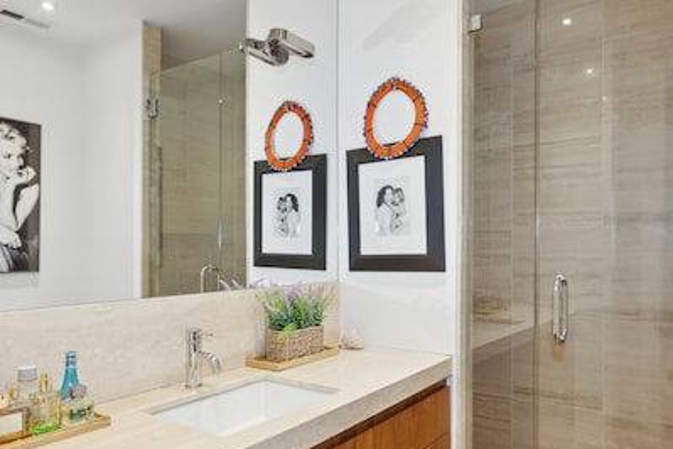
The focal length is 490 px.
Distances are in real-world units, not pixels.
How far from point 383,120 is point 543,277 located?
947 mm

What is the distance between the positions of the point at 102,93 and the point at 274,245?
0.81 meters

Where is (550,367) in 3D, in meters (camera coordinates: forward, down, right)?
(2.14, 0.65, 0.98)

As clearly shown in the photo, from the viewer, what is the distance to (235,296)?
1739 millimetres

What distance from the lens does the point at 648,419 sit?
6.83ft

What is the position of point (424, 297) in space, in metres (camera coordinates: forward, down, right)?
(1.91, 0.29, 0.35)

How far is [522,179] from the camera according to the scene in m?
2.05

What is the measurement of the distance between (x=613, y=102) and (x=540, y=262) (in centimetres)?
78

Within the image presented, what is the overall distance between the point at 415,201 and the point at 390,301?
0.42 m

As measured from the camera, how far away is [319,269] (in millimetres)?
2094

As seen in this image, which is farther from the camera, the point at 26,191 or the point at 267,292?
the point at 267,292

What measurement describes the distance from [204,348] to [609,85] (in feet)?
6.52

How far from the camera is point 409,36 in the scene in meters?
2.00

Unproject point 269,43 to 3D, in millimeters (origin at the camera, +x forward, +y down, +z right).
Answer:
(1900, -675, -247)

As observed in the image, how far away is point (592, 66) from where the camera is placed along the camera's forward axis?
2127 millimetres

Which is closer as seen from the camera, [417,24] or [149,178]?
[149,178]

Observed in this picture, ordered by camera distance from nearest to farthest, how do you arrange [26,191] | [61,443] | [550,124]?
[61,443] < [26,191] < [550,124]

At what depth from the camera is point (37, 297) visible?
1.27m

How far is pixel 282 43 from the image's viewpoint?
72.5 inches

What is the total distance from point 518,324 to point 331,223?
91cm

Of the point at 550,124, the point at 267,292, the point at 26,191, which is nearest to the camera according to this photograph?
the point at 26,191

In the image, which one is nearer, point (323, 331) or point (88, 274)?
point (88, 274)

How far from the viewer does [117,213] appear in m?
1.47
